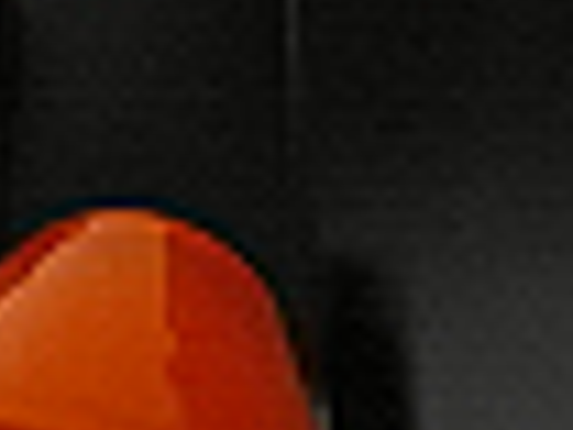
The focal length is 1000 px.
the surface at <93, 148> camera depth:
517 millimetres
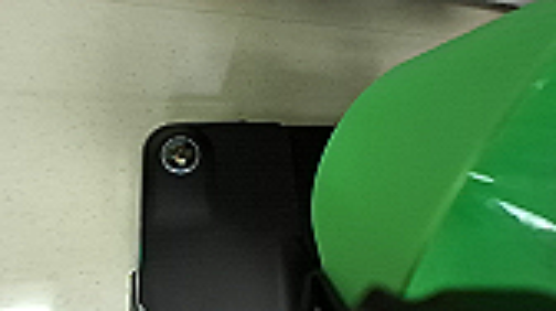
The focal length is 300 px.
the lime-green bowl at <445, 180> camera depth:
85 millimetres
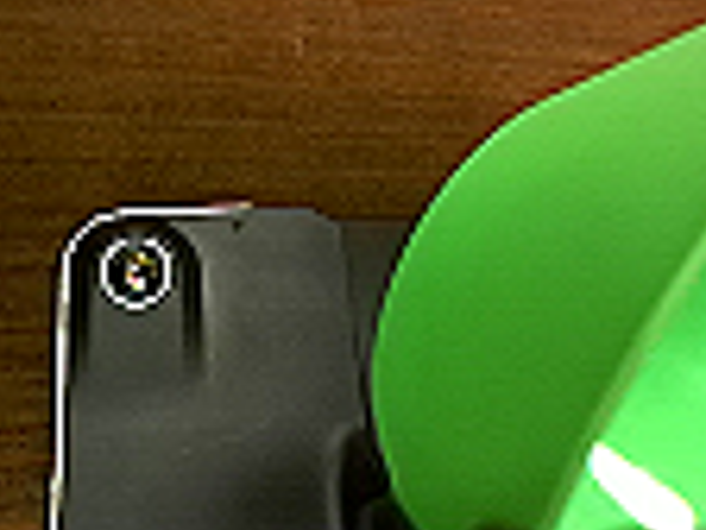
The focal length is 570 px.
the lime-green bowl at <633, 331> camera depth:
79 millimetres
